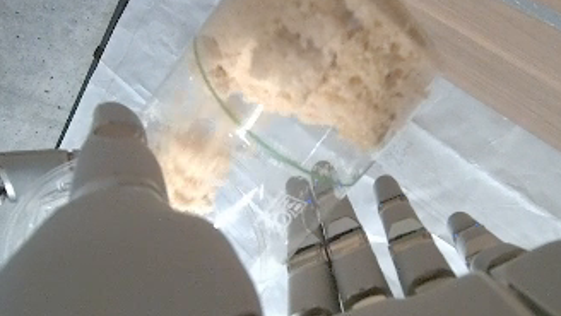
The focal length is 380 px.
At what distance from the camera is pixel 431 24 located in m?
0.426

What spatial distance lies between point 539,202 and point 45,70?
100.6 centimetres

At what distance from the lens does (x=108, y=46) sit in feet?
2.950

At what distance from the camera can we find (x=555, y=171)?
471mm

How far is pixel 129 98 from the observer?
84.7 centimetres

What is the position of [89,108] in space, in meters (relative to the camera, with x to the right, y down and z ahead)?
(-0.427, -0.097, 0.905)

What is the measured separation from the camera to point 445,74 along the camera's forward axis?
0.528 meters

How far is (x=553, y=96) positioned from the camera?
363 millimetres

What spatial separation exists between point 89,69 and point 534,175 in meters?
0.958

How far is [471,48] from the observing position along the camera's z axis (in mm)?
407

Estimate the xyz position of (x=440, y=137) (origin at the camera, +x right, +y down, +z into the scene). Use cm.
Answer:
(23.1, -2.5, 54.0)

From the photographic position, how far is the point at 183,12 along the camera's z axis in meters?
0.809

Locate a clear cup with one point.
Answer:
[277, 99]
